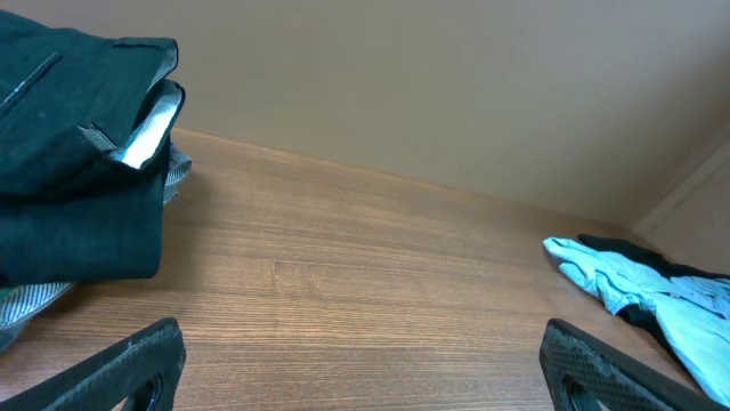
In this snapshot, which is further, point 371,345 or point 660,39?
point 660,39

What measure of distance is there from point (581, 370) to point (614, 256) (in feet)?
2.412

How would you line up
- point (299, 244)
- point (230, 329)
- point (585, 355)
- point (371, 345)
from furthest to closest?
point (299, 244), point (371, 345), point (230, 329), point (585, 355)

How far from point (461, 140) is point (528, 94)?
0.463ft

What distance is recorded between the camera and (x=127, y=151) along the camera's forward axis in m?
0.277

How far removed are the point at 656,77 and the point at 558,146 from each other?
0.209m

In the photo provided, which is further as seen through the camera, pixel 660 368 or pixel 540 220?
pixel 540 220

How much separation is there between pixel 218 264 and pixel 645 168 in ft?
3.061

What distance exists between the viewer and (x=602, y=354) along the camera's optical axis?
0.239 feet

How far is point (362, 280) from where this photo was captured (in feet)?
1.316

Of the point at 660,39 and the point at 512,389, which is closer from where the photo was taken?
the point at 512,389

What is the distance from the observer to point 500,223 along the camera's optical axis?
0.680 meters

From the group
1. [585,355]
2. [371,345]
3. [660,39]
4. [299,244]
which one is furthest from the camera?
[660,39]

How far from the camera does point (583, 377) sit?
0.078 metres

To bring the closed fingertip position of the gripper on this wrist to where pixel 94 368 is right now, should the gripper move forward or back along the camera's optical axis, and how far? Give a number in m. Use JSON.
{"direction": "back", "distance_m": 0.028}

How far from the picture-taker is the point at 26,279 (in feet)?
0.704

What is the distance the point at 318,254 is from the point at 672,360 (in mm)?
490

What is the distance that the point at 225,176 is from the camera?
0.481m

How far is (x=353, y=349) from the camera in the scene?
0.317 meters

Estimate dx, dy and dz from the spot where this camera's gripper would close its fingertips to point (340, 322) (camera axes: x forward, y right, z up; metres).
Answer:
(0.244, -0.023, -0.072)

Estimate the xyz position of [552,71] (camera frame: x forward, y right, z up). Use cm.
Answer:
(63.9, 32.4, 23.5)

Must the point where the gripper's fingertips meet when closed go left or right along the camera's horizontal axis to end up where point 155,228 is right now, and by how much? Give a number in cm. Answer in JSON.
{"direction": "left", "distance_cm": 14.6}

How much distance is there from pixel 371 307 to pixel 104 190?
0.245m

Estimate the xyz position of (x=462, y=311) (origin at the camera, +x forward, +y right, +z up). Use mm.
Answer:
(416, 108, -118)

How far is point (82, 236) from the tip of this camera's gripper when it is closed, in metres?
0.218

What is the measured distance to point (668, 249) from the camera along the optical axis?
89.0 centimetres

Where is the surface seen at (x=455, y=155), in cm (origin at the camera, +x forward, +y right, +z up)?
(70.1, 16.9, 9.6)
